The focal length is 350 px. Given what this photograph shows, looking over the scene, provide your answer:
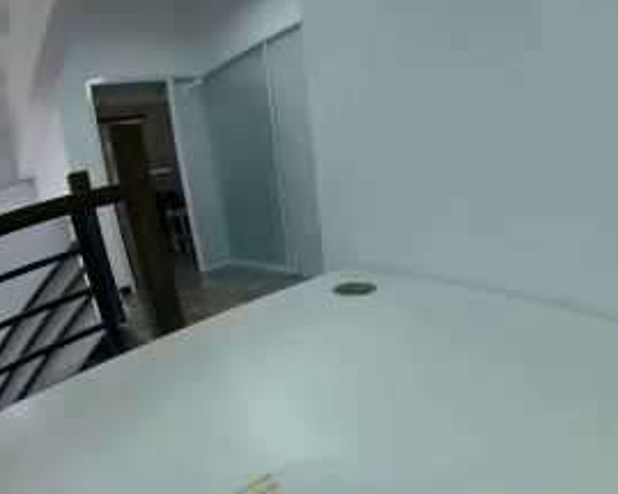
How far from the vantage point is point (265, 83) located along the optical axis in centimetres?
366.8

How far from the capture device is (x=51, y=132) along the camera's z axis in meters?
3.697

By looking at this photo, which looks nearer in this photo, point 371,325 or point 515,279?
point 371,325

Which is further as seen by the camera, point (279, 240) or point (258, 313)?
point (279, 240)

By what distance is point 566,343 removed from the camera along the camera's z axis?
0.936 ft

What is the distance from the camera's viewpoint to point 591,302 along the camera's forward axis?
13.53 inches

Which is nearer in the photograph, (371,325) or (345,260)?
(371,325)

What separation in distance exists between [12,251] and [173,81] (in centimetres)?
298.1

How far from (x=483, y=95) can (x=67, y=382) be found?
58.1cm

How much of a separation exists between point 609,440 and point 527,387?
2.95 inches

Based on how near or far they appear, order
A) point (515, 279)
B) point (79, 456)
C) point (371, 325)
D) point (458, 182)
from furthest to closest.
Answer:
point (458, 182), point (515, 279), point (371, 325), point (79, 456)

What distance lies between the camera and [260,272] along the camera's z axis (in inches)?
168.88

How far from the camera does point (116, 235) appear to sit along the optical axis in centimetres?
386.8

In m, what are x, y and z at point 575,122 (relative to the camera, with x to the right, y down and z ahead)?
(0.285, -0.159, 0.345)

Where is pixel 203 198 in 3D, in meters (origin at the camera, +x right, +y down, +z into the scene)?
(-1.369, -0.669, 4.668)

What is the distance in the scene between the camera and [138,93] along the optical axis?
4149 mm

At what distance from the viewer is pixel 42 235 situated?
2.327m

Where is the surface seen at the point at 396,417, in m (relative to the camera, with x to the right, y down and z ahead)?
(0.060, 0.111, 0.209)

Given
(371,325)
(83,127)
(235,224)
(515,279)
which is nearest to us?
(371,325)

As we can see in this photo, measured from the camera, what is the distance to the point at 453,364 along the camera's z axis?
270 mm

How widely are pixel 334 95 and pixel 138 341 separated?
2619 mm

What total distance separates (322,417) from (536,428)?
5.81 inches

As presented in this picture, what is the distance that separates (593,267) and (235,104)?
166.77 inches
